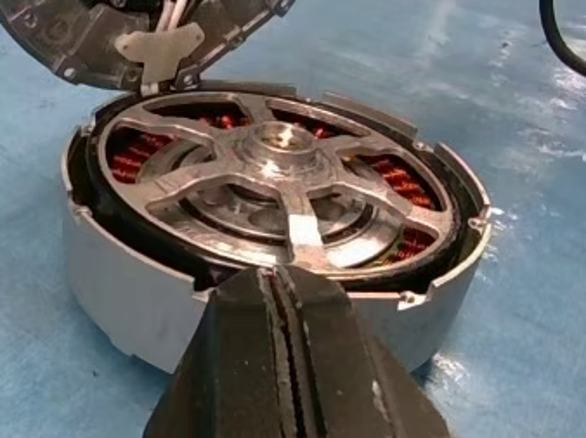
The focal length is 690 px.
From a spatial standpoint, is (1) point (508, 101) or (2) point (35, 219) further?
(1) point (508, 101)

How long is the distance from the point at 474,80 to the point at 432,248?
0.202 m

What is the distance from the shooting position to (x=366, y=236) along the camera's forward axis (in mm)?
135

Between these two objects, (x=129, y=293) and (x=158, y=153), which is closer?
(x=129, y=293)

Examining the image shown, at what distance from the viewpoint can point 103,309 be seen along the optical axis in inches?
5.28

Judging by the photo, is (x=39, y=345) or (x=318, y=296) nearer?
(x=318, y=296)

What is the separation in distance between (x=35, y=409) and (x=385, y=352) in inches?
3.22

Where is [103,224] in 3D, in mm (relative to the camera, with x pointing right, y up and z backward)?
(-37, -1, -131)

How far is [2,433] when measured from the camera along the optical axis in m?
0.122

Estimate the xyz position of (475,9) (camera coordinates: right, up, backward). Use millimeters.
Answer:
(109, 126, -424)

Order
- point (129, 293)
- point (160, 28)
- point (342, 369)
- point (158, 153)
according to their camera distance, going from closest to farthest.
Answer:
point (342, 369) < point (129, 293) < point (158, 153) < point (160, 28)

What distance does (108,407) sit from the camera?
0.436 feet

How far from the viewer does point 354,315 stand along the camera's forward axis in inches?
3.22

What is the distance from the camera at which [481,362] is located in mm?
166

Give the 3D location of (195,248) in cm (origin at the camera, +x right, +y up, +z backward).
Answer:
(-1.7, -0.5, -12.0)

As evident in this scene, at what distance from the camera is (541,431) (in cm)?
15.2

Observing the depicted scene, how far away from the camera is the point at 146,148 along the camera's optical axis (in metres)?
0.155

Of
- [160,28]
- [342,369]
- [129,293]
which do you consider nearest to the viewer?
[342,369]

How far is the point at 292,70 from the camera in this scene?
292 mm

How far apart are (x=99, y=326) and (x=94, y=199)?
0.105 feet

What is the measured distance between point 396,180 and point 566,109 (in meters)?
0.183

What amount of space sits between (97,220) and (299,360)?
6.9 cm

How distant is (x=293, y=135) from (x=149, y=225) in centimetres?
4.0
